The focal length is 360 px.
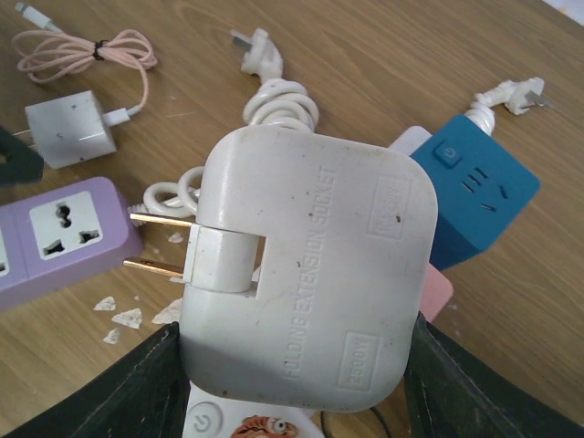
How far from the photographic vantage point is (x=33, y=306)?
8.47 inches

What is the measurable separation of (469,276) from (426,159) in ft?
0.397

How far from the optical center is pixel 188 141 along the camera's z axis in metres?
0.268

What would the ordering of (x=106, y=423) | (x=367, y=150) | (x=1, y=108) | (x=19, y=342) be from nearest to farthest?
1. (x=106, y=423)
2. (x=367, y=150)
3. (x=19, y=342)
4. (x=1, y=108)

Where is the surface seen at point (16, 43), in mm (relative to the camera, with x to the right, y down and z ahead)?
(-217, -139, 277)

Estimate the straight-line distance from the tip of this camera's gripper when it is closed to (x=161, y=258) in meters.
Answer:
0.165

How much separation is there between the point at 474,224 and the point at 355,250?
0.116 m

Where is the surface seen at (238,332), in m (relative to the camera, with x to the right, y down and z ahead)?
(-0.013, 0.026, 0.083)

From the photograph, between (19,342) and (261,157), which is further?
(19,342)

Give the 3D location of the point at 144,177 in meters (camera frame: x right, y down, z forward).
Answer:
(-0.106, -0.031, 0.254)

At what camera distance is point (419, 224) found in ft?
0.278

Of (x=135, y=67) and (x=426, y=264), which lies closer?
(x=426, y=264)

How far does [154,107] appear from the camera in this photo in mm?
275

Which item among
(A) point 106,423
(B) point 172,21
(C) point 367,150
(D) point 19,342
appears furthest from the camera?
(B) point 172,21

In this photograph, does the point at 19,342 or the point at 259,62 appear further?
the point at 259,62

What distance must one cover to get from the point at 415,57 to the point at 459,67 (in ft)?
0.142

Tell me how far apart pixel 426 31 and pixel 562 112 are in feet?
0.488

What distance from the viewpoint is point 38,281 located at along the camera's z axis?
19.8 centimetres

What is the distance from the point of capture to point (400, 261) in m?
0.084

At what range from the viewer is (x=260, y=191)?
0.266 feet

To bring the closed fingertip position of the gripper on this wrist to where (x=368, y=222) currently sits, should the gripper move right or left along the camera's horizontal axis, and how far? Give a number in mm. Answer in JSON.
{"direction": "right", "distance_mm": 17}

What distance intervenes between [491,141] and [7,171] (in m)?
0.244

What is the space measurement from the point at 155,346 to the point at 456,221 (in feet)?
0.479

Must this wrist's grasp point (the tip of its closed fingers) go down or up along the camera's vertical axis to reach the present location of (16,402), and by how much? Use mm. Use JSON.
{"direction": "down", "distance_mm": 69}

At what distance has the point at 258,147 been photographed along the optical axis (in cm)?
8.0

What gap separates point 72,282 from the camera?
220mm

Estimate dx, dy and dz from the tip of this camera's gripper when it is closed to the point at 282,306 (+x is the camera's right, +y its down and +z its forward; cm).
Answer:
(-0.3, -1.3, -1.3)
